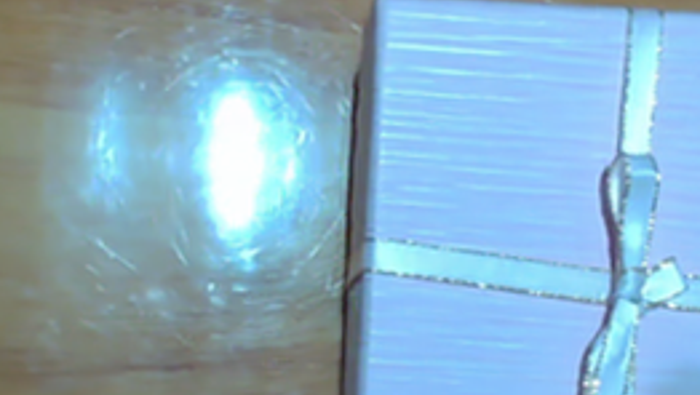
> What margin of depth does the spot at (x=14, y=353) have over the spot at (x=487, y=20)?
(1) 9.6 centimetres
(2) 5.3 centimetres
(2) 5.3 centimetres
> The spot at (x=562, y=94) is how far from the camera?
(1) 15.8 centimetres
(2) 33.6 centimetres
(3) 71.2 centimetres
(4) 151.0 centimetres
(2) 33.6 centimetres
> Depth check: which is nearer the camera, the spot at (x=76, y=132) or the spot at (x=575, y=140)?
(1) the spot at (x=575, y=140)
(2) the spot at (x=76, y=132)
(1) the spot at (x=575, y=140)
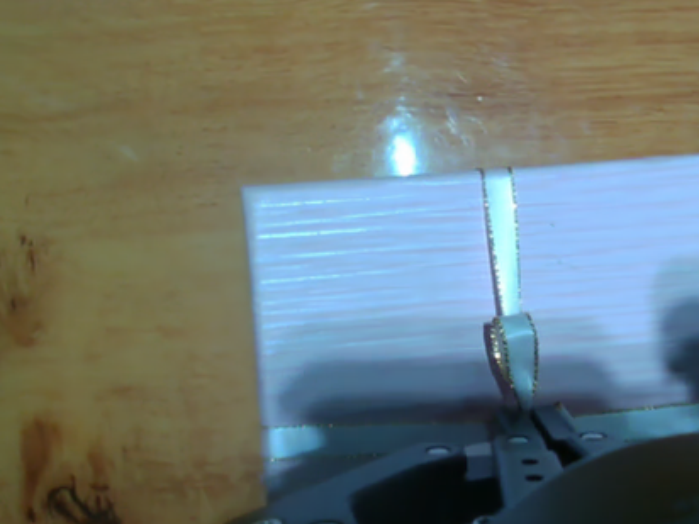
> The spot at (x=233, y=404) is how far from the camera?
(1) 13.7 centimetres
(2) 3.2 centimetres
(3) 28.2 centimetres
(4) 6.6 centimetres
(3) 28.2 centimetres
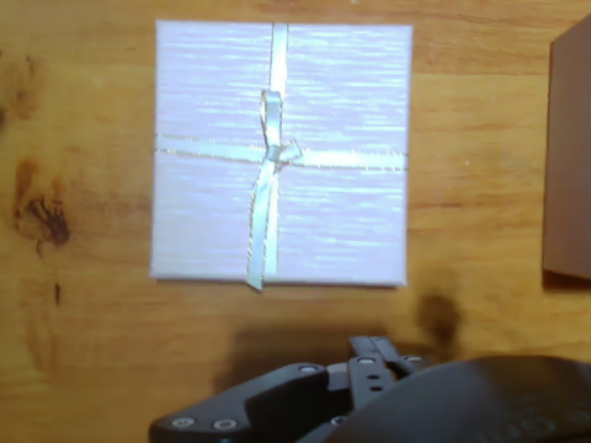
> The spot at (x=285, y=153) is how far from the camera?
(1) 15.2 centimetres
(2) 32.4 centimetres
(2) 32.4 centimetres
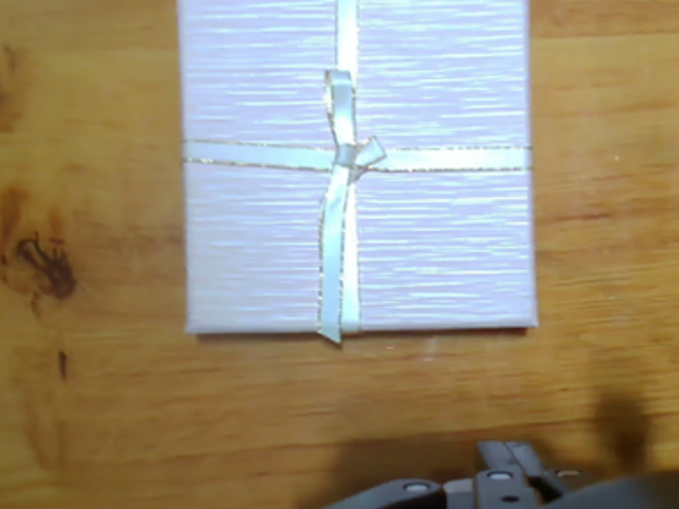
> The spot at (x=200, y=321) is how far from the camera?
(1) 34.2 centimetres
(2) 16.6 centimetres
(1) 34.2 centimetres
